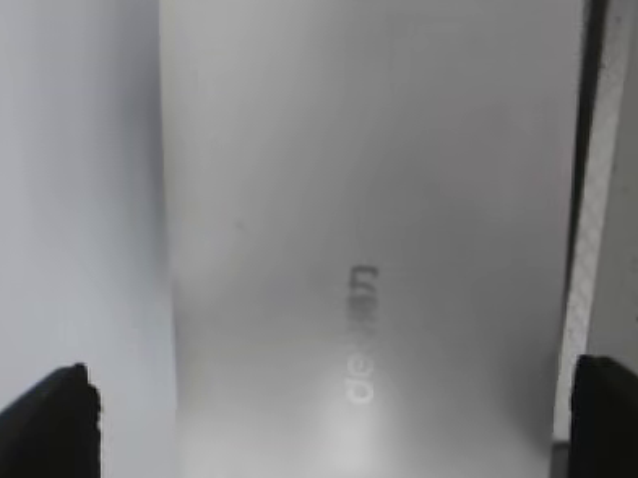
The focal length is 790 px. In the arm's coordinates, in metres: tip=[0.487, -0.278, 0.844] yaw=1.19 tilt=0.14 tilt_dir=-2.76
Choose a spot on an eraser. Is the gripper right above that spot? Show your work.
Eraser: at (367, 260)
Going straight down, the gripper lands at: (335, 378)
Error right in the image ~ 0.005 m
Error up in the image ~ 0.020 m
Image right, in the arm's axes = (cos(yaw), sin(yaw)) = (cos(1.19), sin(1.19)) = (0.372, 0.928)
Image up, in the arm's axes = (-sin(yaw), cos(yaw)) = (-0.928, 0.372)
Move = error right * image right + error up * image up = 0.005 * (0.372, 0.928) + 0.020 * (-0.928, 0.372) = (-0.017, 0.012) m
New position = tip + move = (0.487, -0.278) + (-0.017, 0.012) = (0.470, -0.266) m
Distance to move = sqrt((-0.017)**2 + 0.012**2) = 0.021 m
Lined up (within 0.02 m)? 0.021 >= 0.02, so no
